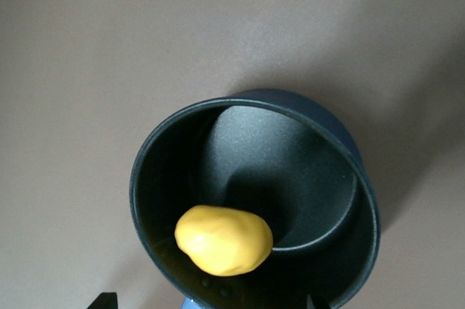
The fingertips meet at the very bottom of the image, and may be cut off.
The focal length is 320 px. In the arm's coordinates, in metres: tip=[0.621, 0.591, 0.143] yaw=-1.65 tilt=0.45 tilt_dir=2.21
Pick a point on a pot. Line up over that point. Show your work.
Pot: at (289, 170)
Where the gripper would land: (275, 194)
Offset right in the image ≈ 0.011 m
Offset up in the image ≈ 0.023 m
Image right, in the arm's axes = (cos(yaw), sin(yaw)) = (cos(-1.65), sin(-1.65)) = (-0.079, -0.997)
Image up, in the arm's axes = (-sin(yaw), cos(yaw)) = (0.997, -0.079)
Move = offset right * image right + offset up * image up = 0.011 * (-0.079, -0.997) + 0.023 * (0.997, -0.079) = (0.022, -0.013) m
Goal = tip + move = (0.621, 0.591) + (0.022, -0.013) = (0.643, 0.578) m
Length of the move = sqrt(0.022^2 + (-0.013)^2) = 0.026 m
Lined up to begin with (within 0.02 m)? 0.026 >= 0.02, so no
